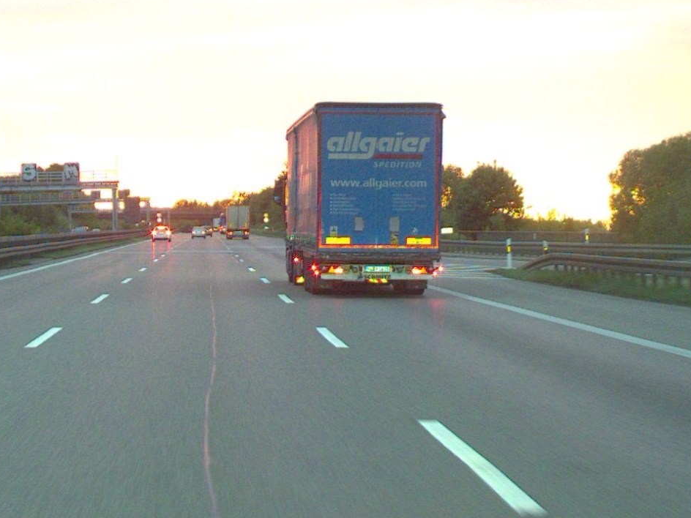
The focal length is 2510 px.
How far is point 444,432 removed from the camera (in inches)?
728

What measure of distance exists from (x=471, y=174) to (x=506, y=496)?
1439 inches

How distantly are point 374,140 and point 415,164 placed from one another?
96cm

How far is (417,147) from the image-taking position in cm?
5075

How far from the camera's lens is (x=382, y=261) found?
2004 inches

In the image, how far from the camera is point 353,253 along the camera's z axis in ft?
167

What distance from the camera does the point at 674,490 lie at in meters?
14.4

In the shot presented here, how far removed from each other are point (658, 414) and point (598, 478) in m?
5.20

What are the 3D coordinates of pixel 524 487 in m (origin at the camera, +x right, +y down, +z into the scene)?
(1.03, 1.31, 14.53)

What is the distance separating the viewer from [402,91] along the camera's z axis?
50.8 meters

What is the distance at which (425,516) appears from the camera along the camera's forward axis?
43.7 ft

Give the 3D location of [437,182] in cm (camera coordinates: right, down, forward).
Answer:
(185, -153, 5083)

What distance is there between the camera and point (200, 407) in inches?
819

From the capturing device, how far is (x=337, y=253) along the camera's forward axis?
52.9m

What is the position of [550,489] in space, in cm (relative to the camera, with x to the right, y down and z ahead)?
(118, 132, 1458)
